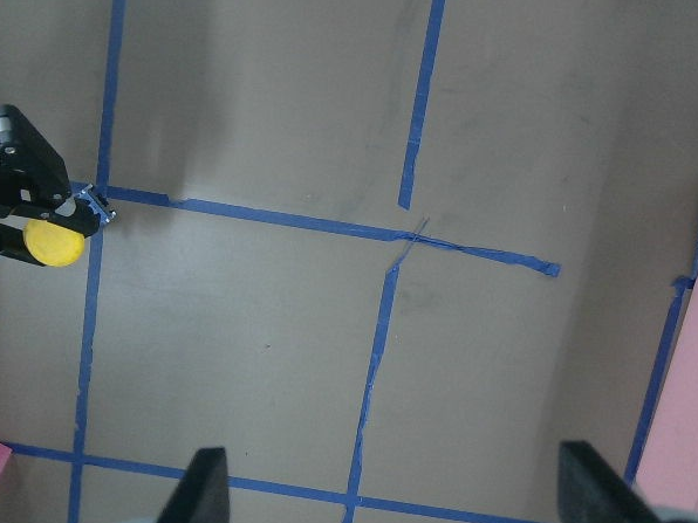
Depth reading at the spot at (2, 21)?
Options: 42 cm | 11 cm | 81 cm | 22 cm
42 cm
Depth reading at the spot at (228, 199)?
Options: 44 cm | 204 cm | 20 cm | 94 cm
44 cm
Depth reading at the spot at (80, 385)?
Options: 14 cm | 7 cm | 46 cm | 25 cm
46 cm
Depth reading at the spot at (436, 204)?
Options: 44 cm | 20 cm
44 cm
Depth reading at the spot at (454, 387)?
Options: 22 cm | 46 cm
46 cm
